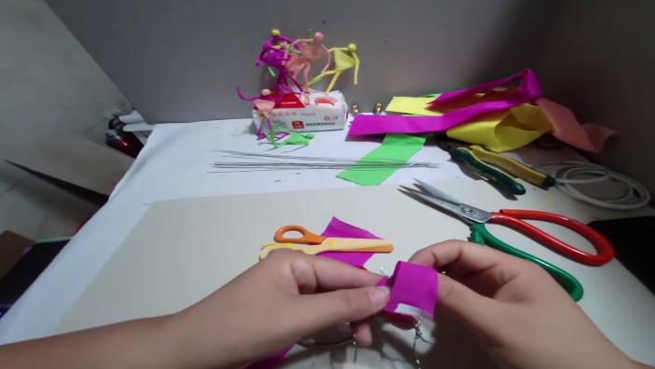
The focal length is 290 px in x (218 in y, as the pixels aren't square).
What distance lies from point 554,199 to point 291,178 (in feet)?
1.108

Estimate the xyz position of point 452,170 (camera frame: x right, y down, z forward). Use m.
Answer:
(0.179, -0.026, 0.404)

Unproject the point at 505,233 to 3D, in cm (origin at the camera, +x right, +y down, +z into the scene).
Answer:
(18.4, 6.8, 28.6)

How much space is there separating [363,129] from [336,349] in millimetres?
401

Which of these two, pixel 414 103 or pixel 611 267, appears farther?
pixel 414 103

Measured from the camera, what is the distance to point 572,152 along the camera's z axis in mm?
402

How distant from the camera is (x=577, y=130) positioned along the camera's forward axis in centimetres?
36.0

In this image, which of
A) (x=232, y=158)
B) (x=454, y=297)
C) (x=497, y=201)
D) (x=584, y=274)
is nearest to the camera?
(x=454, y=297)

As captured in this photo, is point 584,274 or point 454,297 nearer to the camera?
point 454,297

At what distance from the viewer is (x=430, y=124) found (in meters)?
0.453

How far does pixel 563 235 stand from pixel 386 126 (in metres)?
0.314

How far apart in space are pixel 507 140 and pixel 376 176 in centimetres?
21.2

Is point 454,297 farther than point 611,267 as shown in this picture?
No

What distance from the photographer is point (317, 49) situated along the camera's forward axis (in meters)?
0.454

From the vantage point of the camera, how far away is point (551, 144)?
1.397 feet

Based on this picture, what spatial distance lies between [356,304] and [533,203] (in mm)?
286

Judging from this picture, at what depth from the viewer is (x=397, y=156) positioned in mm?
446

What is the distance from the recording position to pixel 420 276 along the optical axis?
161 mm

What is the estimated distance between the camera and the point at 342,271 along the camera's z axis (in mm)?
174

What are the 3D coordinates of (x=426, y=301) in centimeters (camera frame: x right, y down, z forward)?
(5.5, 8.6, 15.5)

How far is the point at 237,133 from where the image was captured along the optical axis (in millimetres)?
581

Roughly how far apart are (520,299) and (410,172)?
284 millimetres

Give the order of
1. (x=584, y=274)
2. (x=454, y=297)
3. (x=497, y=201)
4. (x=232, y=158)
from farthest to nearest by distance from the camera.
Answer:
1. (x=232, y=158)
2. (x=497, y=201)
3. (x=584, y=274)
4. (x=454, y=297)
